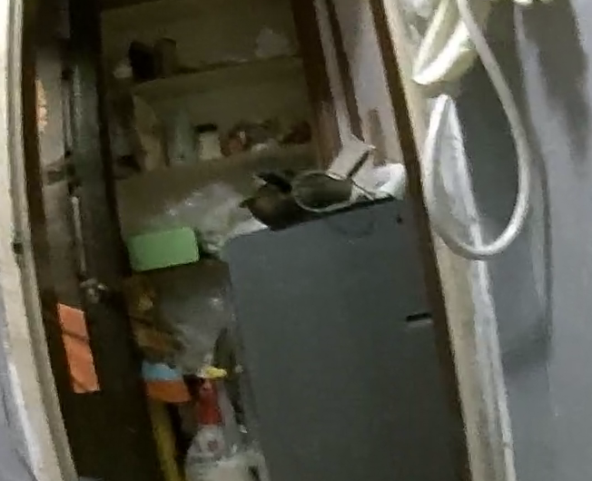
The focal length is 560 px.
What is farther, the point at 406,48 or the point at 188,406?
the point at 188,406

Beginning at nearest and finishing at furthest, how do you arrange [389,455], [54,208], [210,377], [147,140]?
[389,455], [54,208], [210,377], [147,140]

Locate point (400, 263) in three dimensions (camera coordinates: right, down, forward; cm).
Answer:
(23.6, 5.1, 124.7)

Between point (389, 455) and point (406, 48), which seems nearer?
point (406, 48)

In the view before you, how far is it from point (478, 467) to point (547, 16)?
28.63 inches

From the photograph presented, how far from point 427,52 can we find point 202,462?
1.39 meters

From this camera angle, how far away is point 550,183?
2.529 feet

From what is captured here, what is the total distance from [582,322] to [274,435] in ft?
2.30

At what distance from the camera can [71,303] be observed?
158.5 centimetres

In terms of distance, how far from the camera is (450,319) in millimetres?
888

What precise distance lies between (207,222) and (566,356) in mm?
1452

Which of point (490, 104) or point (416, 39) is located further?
point (416, 39)

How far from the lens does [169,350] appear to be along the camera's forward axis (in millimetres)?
1800

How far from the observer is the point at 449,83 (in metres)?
0.77

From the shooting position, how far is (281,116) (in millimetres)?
2208

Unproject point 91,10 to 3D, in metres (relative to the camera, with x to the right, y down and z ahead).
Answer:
(-0.706, -0.804, 1.717)

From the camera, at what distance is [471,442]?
2.810 feet

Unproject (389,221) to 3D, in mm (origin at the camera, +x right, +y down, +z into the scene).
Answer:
(210, -44, 1257)

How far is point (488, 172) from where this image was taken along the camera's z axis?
85.0 centimetres

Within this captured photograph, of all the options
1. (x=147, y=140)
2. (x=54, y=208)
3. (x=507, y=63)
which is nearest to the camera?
(x=507, y=63)

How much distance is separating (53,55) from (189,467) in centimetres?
142.4

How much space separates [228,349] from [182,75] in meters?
1.10

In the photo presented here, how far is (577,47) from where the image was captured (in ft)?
2.10
